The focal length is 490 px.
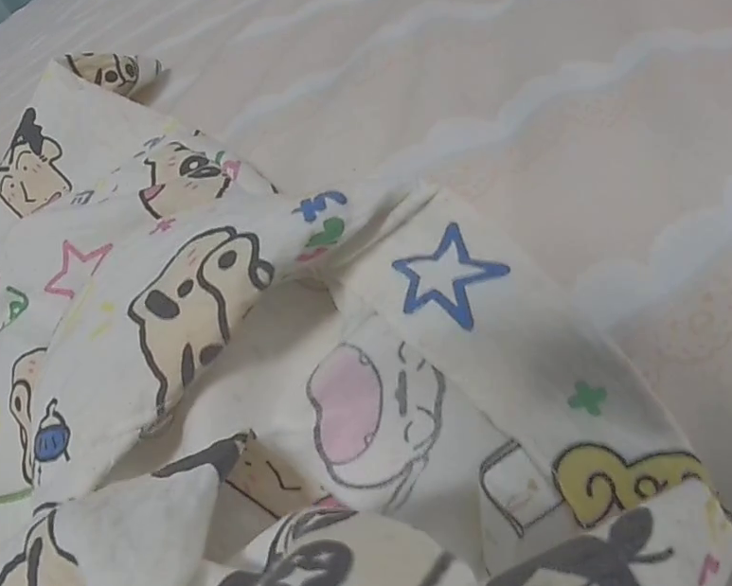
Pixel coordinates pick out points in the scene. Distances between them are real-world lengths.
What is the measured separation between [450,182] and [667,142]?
0.07 m

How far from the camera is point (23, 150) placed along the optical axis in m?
0.19

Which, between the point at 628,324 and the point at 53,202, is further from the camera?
the point at 53,202

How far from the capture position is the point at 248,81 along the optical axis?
0.737 ft

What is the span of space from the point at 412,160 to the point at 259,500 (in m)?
0.11

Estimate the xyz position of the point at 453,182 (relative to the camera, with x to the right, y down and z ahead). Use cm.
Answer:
(2.6, -3.3, 14.9)

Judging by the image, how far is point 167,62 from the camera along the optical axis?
278mm

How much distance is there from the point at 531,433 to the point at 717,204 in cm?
9.0

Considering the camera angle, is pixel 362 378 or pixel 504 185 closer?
pixel 362 378

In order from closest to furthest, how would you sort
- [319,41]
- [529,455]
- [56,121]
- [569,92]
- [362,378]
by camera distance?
[529,455]
[362,378]
[569,92]
[56,121]
[319,41]

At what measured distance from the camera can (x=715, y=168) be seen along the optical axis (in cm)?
13.2

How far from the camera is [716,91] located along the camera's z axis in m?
0.15

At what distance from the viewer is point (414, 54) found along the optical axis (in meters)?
0.20

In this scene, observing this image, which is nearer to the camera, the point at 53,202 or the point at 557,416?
the point at 557,416

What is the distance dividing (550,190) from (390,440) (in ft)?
0.28

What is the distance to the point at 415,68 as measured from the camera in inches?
7.67

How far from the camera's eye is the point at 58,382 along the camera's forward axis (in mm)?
119

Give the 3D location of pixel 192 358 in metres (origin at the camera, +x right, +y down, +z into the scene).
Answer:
(-0.039, 0.013, 0.106)

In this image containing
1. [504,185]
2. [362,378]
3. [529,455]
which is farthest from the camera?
[504,185]

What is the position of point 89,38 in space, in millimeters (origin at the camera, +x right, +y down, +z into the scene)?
(-235, -238, 397)

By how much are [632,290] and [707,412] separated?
0.114 ft

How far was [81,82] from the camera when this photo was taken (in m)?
0.20

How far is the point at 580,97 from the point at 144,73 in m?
0.21
